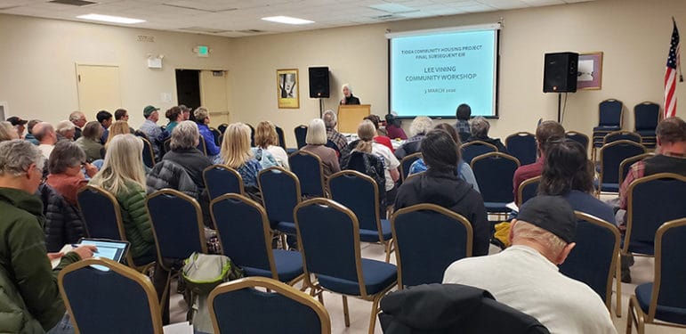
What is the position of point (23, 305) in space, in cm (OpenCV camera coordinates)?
(-123, 54, 195)

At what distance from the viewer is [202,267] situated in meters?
2.85

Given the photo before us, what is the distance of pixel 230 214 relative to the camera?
2.95 metres

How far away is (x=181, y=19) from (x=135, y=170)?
754cm

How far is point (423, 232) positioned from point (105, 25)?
33.6ft

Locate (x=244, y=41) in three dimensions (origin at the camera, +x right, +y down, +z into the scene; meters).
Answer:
(-2.64, -3.36, 13.56)

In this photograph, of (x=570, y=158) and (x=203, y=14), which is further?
(x=203, y=14)

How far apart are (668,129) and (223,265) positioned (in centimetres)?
318

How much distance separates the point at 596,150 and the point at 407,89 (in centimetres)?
399

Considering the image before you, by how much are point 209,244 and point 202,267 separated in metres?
0.49

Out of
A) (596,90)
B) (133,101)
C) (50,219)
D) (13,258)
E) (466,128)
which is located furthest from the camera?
(133,101)

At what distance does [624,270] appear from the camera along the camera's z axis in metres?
3.86

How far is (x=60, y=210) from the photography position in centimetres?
304

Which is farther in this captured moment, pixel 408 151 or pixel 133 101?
pixel 133 101

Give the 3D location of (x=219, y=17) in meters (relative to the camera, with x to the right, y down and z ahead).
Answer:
(-2.40, -2.90, 9.82)

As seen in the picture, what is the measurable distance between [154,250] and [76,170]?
2.35 ft

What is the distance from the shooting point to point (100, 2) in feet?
26.3

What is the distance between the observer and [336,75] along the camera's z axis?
12094mm

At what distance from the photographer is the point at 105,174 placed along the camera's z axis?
3.26m

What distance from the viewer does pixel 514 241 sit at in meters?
1.64

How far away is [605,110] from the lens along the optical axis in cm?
894

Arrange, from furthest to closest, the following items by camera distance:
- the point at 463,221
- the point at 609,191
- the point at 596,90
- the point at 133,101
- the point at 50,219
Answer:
1. the point at 133,101
2. the point at 596,90
3. the point at 609,191
4. the point at 50,219
5. the point at 463,221
